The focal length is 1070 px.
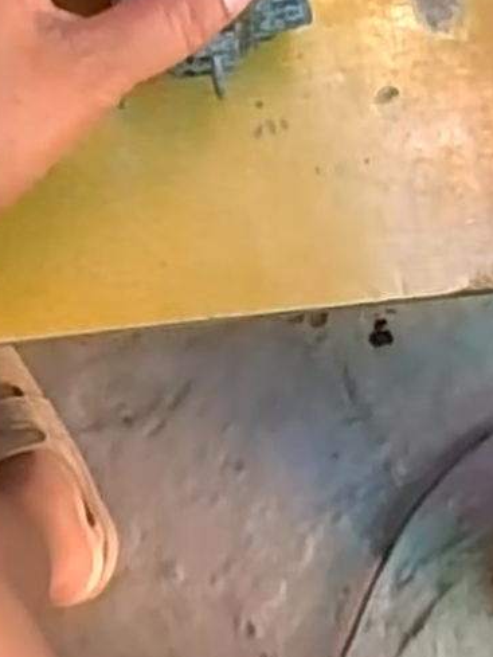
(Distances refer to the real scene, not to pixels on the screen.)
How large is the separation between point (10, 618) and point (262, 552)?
0.434m

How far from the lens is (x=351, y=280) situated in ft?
1.281

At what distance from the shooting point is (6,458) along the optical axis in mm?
740

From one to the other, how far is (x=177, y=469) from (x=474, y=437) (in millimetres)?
227

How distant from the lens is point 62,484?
0.755m

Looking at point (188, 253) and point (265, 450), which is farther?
point (265, 450)

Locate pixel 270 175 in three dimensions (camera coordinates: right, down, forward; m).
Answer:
(0.009, -0.057, 0.393)

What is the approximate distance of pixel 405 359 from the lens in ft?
2.723

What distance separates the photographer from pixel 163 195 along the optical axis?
0.393 m

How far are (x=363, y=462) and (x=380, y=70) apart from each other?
1.567ft

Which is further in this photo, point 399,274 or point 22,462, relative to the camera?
point 22,462

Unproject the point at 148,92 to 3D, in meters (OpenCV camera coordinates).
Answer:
(-0.036, -0.087, 0.394)

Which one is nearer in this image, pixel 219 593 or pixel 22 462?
pixel 22 462

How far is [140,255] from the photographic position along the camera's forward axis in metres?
0.393

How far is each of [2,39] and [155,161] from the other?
11.8cm

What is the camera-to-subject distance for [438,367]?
828 mm

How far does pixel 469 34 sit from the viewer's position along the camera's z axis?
394mm

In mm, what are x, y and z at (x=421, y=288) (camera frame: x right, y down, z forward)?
(64, -15, 392)

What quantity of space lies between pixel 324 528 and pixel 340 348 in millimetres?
135

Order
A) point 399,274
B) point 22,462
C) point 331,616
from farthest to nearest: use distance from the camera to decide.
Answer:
point 331,616, point 22,462, point 399,274

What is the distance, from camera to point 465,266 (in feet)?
1.288

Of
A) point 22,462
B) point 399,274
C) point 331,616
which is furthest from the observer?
point 331,616

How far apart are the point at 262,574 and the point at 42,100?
594mm
